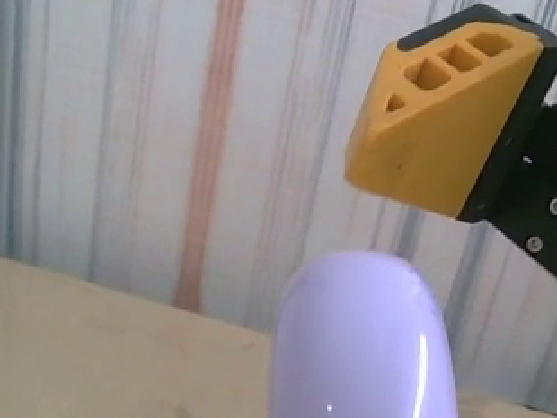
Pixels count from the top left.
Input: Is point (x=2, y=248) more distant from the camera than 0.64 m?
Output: yes
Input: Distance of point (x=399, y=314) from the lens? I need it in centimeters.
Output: 7.2 cm
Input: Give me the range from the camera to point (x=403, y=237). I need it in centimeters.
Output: 72.9 cm
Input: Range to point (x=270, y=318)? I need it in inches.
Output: 31.5 in
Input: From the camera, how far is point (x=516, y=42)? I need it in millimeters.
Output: 179 mm
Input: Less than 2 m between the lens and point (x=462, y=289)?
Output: yes
